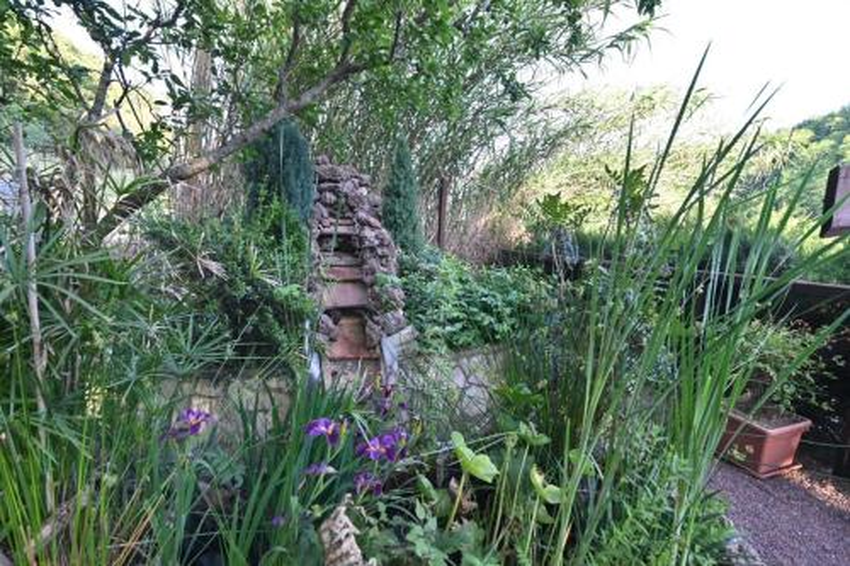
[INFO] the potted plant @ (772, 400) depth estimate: 3691mm
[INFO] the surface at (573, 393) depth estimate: 2008mm
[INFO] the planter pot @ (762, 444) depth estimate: 3446mm
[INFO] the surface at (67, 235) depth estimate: 1608mm
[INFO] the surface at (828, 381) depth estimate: 3771mm
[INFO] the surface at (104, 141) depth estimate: 1752mm
